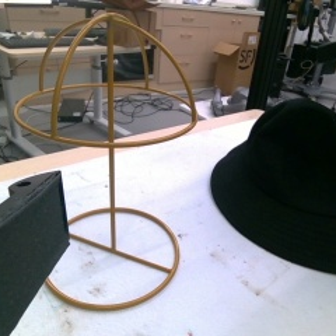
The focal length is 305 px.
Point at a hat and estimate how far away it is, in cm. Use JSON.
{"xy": [304, 174], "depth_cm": 41.3}
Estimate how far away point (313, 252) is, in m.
0.379
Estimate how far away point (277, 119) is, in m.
0.422
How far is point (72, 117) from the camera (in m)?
2.319
